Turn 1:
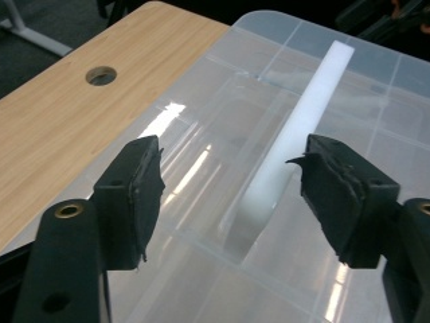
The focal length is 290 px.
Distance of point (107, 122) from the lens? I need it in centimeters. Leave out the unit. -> 41.3
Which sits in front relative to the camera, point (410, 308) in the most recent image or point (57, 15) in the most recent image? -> point (410, 308) in the most recent image
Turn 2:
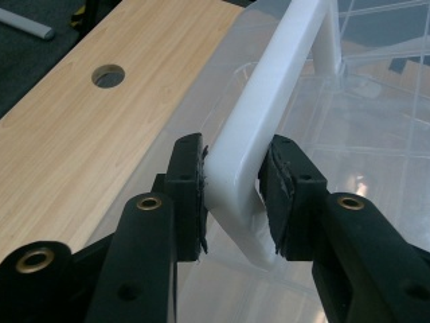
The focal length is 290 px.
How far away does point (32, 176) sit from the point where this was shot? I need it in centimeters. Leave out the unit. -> 35.4
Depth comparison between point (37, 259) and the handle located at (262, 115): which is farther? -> handle located at (262, 115)
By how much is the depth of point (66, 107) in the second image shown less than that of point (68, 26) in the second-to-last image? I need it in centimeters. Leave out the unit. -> 125.7
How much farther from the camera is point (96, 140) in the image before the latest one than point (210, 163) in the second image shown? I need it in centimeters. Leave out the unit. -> 29.4
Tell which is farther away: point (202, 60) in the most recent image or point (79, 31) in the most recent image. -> point (79, 31) in the most recent image
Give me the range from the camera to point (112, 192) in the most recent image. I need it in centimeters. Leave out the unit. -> 34.9
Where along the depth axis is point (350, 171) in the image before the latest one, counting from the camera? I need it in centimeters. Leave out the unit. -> 8.4
